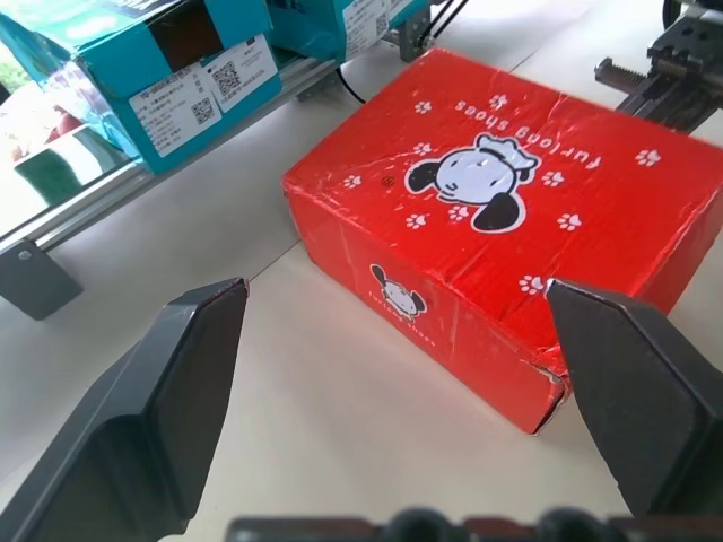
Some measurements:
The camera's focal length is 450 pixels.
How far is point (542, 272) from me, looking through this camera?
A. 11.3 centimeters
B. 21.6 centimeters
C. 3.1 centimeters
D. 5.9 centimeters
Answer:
B
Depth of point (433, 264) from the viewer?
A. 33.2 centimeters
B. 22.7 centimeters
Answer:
B
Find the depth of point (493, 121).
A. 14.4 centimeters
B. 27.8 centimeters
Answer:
B
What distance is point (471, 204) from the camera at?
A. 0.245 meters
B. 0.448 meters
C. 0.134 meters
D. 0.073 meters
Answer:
A
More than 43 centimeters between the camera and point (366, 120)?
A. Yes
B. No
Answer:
B
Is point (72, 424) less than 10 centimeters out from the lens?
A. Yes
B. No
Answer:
A
